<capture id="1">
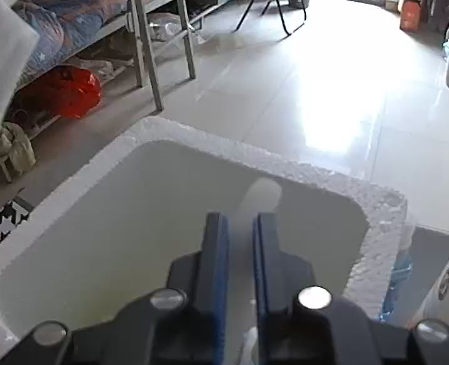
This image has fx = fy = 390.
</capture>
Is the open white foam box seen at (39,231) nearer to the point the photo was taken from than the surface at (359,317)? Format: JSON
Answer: {"estimate": false}
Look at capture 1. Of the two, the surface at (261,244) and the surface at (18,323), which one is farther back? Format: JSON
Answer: {"estimate": "surface at (18,323)"}
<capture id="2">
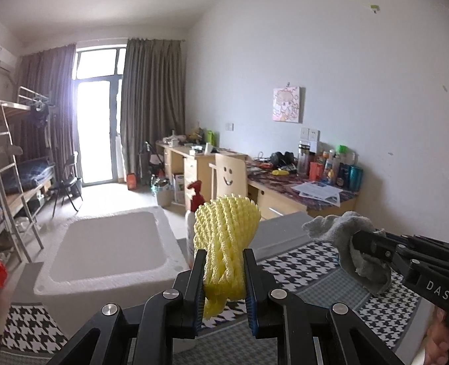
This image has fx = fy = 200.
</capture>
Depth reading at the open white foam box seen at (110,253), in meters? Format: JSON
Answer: {"estimate_m": 0.288}
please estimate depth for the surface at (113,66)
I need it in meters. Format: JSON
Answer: {"estimate_m": 2.946}
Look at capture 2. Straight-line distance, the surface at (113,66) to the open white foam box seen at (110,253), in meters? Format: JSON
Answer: {"estimate_m": 4.006}
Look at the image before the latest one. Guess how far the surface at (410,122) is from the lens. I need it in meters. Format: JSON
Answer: {"estimate_m": 1.838}
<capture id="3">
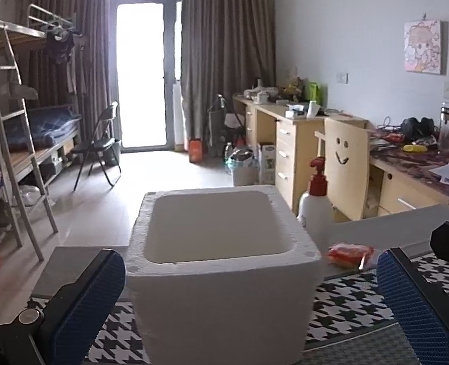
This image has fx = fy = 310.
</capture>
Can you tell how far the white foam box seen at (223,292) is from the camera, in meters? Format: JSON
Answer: {"estimate_m": 0.251}
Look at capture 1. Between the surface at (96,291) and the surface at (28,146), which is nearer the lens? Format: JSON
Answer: {"estimate": "surface at (96,291)"}
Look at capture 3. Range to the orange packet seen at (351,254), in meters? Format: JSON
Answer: {"estimate_m": 0.481}
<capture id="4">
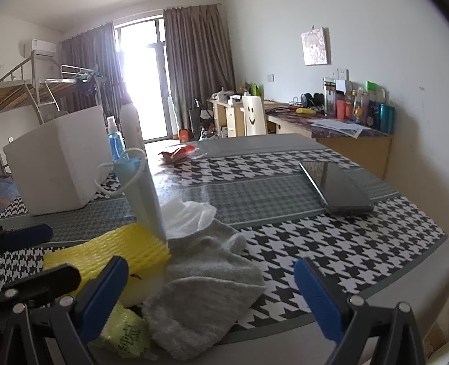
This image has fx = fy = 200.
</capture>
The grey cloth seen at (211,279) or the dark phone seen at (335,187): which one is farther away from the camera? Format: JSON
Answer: {"estimate": "dark phone"}
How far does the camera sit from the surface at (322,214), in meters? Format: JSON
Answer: {"estimate_m": 0.235}
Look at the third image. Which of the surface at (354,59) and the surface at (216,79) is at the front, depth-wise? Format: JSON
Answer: {"estimate": "surface at (354,59)"}
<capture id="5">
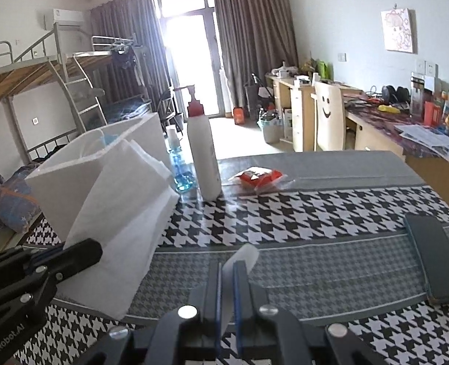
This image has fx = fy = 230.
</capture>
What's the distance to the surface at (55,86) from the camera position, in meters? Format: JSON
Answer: {"estimate_m": 2.338}
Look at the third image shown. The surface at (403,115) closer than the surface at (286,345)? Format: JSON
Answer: {"estimate": false}
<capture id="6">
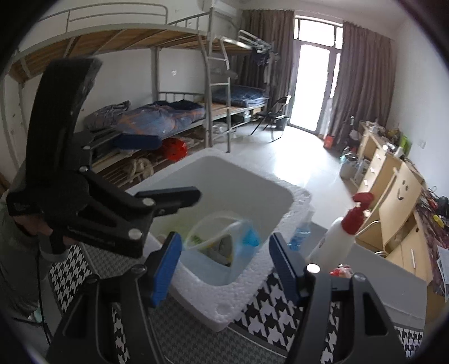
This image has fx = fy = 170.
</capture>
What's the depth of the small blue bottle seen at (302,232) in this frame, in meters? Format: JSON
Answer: {"estimate_m": 0.248}
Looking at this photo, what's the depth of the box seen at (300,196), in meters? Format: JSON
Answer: {"estimate_m": 0.190}
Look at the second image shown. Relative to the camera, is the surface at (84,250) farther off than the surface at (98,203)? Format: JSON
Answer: {"estimate": false}
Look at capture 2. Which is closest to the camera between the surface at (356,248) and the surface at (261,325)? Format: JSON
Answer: {"estimate": "surface at (261,325)"}
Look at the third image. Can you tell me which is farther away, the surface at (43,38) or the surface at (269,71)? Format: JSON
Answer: {"estimate": "surface at (269,71)"}
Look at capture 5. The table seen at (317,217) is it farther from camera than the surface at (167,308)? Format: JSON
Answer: {"estimate": true}
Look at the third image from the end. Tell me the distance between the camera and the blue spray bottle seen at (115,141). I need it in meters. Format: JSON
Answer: {"estimate_m": 0.418}
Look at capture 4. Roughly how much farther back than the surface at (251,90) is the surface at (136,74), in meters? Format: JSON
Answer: {"estimate_m": 0.616}
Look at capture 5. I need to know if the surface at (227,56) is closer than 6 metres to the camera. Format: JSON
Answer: {"estimate": true}
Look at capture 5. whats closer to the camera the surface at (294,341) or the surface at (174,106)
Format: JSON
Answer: {"estimate": "surface at (294,341)"}
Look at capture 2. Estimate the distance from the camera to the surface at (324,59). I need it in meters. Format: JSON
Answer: {"estimate_m": 1.156}
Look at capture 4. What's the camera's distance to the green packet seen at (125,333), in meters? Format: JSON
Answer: {"estimate_m": 0.084}
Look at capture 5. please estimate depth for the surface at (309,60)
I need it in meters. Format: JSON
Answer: {"estimate_m": 2.460}
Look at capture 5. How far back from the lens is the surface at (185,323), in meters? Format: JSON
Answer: {"estimate_m": 0.067}
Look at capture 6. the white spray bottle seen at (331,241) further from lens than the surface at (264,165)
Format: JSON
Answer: {"estimate": false}
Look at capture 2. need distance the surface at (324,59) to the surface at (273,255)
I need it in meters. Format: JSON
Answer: {"estimate_m": 1.427}
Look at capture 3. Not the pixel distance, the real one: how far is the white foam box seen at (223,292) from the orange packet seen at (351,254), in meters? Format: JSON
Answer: {"estimate_m": 0.316}
